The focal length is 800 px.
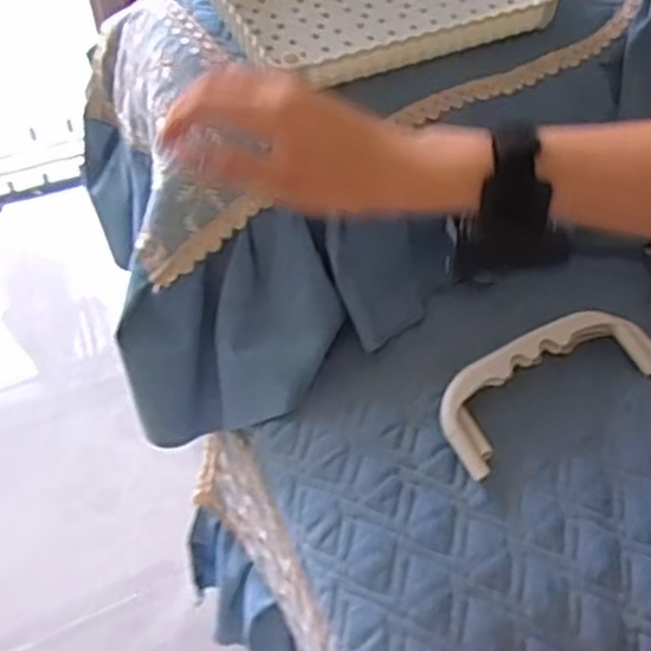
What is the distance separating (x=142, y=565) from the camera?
97.9cm

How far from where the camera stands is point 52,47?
2271mm

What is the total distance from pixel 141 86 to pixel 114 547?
1.792 ft

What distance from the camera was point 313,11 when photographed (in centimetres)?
69.2

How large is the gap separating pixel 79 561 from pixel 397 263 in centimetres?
55.9

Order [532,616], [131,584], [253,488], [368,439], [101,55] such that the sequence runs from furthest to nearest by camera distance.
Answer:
[131,584], [101,55], [253,488], [368,439], [532,616]

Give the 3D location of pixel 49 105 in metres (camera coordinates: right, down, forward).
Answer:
(-0.754, -0.611, 2.266)

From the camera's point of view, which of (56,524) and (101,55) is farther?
(56,524)

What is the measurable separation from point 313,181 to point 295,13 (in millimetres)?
339

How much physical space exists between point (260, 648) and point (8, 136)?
191.6 cm

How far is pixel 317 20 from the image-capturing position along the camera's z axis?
68.6cm

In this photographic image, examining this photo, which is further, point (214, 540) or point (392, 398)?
point (214, 540)

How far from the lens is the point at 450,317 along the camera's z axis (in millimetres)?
675

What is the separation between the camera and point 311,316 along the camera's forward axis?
63.8cm

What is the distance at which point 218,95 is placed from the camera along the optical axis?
0.415 m

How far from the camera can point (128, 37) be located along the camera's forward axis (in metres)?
0.739

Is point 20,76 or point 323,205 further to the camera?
point 20,76

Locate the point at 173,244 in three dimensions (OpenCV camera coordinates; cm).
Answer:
(-11.4, -6.4, 63.1)

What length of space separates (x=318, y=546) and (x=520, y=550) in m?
0.138

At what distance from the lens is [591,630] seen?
0.533 meters

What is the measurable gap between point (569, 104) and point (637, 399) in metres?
0.273

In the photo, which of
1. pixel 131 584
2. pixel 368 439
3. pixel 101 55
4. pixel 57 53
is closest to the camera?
pixel 368 439

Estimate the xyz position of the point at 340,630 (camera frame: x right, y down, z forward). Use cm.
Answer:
(1.3, 19.6, 55.7)
